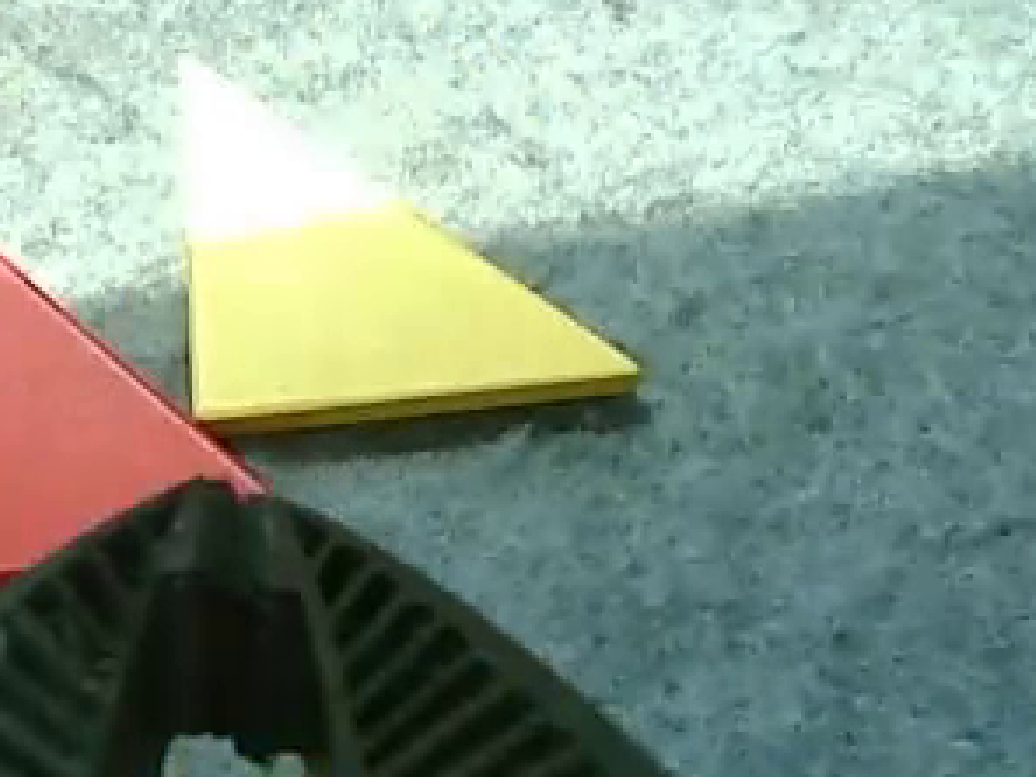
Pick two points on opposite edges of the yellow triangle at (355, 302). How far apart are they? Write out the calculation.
Physical size ≈ 4.1 cm
Opposite edges: (269, 429), (416, 215)
Size in pixels = √((416 − 269)² + (429 − 215)²) = 260 px
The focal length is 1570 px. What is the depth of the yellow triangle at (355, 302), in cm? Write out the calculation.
Distance = focal length × physical size ÷ size in pixels = 1570 × 4.1 ÷ 260 = 24.8 cm
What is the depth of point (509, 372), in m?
0.23
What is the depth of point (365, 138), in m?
0.27
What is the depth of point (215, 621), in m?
0.11
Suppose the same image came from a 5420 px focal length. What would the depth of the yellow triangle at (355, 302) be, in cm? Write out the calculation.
Distance = focal length × physical size ÷ size in pixels = 5420 × 4.1 ÷ 260 = 85.5 cm
